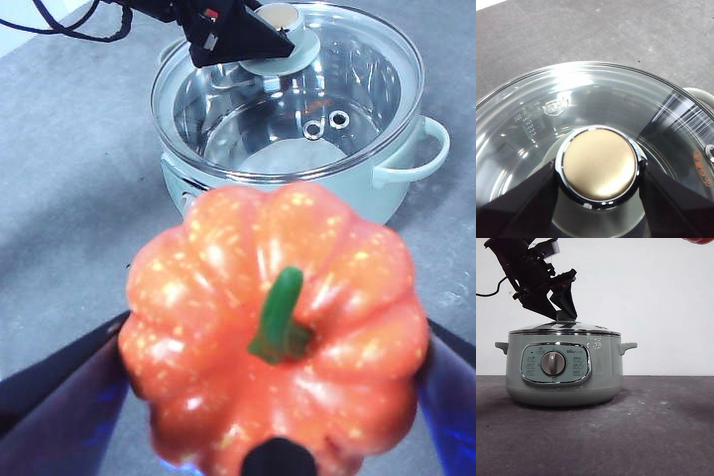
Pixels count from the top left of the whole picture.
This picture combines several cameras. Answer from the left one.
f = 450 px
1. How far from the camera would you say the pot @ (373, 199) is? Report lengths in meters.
0.372 m
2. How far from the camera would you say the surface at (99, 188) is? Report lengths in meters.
0.551 m
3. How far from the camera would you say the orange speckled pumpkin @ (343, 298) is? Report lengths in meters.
0.091 m
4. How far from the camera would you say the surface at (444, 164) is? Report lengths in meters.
0.486 m
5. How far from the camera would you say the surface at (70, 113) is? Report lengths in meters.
0.644 m
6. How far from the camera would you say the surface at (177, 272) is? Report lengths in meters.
0.095 m
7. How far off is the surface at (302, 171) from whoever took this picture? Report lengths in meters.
0.333 m
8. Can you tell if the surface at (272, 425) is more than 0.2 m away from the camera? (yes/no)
no
